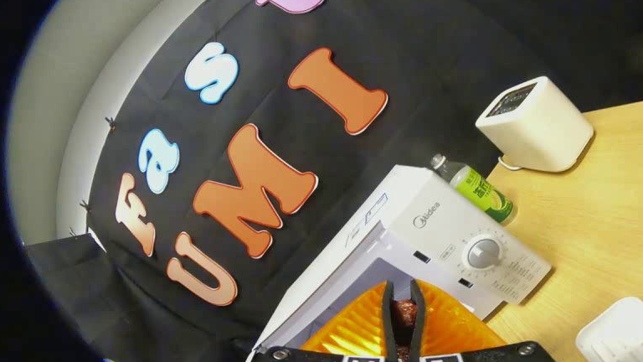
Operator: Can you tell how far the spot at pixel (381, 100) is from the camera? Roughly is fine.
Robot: Estimated at 68 centimetres.
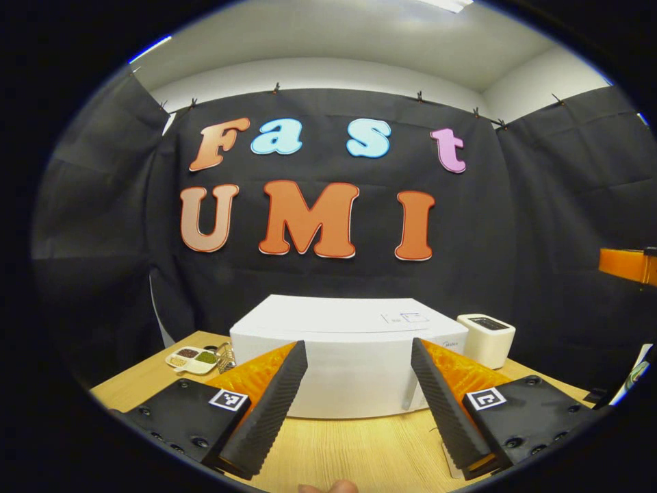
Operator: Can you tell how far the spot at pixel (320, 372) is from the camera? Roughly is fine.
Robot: Estimated at 31 centimetres.
